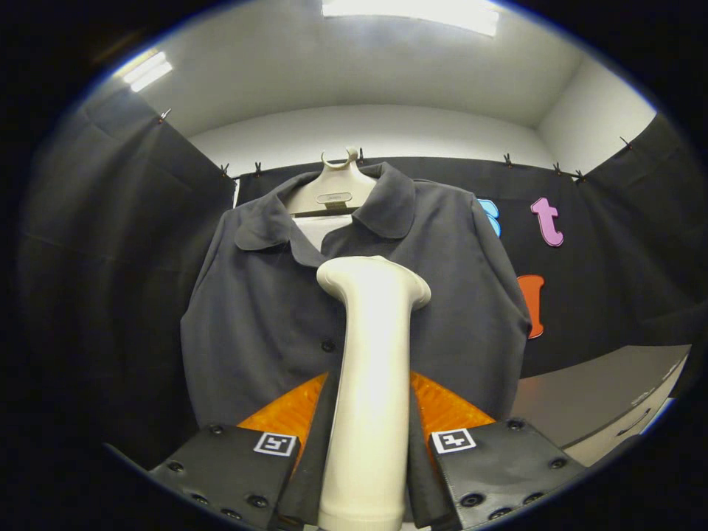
Q1. Tell me the distance between the spot at pixel (375, 346) and the spot at pixel (323, 330). Use mm. Number only.
A1. 168

Q2. Give a pixel on the white garment steamer, and its distance along the optical axis in mm.
A2. (372, 346), 111 mm

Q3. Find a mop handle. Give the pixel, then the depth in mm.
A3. can't see any mop handle

Q4. Tell me how far into the scene the dark grey short-sleeved shirt @ (258, 316) sits, measured from the camera. Use mm. Number only.
A4. 284

